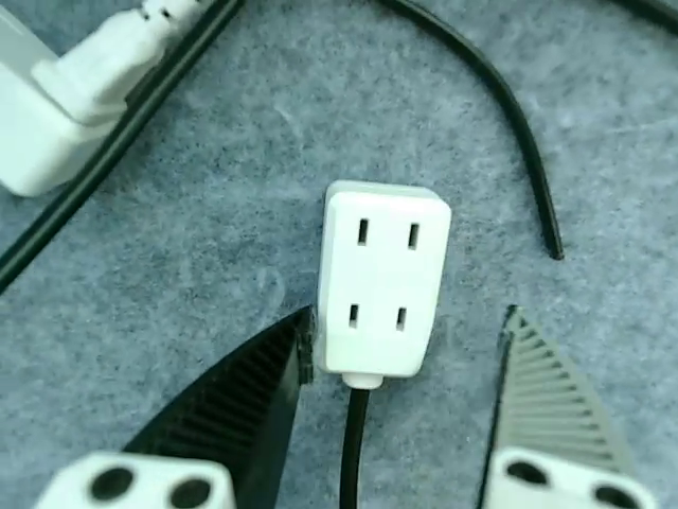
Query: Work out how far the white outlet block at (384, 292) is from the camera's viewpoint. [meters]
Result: 0.114 m
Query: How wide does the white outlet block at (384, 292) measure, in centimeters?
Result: 2.9 cm
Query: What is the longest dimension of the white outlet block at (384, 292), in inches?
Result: 2.0 in
